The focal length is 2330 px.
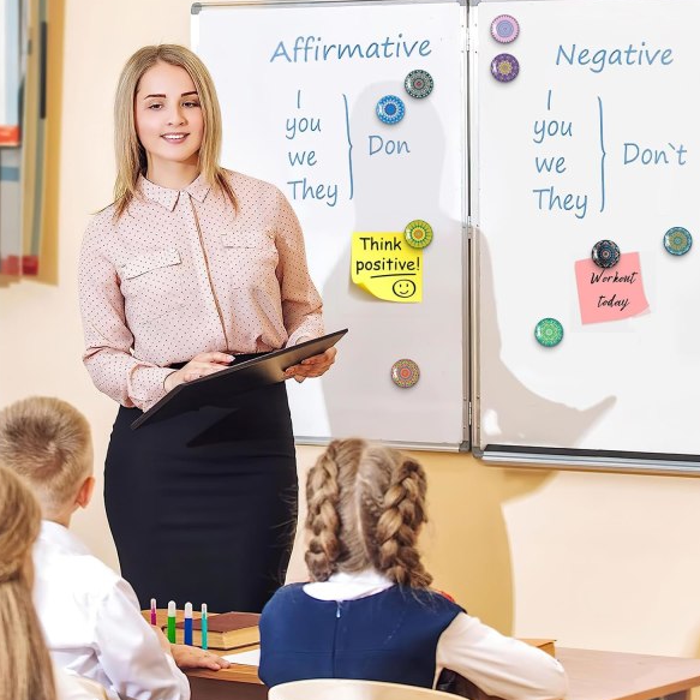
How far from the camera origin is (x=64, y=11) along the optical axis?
696 cm

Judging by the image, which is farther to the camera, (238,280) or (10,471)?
(238,280)

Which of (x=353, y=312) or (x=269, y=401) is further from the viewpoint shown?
(x=353, y=312)

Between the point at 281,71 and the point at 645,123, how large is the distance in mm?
1094

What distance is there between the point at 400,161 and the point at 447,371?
0.58 meters

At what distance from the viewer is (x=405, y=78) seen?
246 inches

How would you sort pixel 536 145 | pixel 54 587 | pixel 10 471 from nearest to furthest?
pixel 10 471 < pixel 54 587 < pixel 536 145

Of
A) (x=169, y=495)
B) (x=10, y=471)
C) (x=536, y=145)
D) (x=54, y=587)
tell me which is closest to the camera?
(x=10, y=471)

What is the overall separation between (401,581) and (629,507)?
2.71m

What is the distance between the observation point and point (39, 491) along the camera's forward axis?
3584 millimetres

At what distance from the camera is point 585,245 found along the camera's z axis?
602 centimetres

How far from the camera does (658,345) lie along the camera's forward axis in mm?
5911

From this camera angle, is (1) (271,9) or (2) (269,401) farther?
(1) (271,9)

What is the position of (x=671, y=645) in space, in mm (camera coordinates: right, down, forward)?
(824, 757, 5978)

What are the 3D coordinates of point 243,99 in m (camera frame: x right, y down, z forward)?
(-0.30, -0.70, 6.51)

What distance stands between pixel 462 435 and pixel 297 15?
1.25 m

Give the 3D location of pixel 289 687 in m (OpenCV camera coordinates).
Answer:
(-0.08, 0.44, 3.06)

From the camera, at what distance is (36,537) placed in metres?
2.48

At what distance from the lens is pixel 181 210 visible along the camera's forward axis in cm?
509

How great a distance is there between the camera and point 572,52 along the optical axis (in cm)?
602

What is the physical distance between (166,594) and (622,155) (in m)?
1.77

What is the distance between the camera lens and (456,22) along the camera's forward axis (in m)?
6.16

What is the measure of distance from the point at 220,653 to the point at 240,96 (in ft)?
9.32
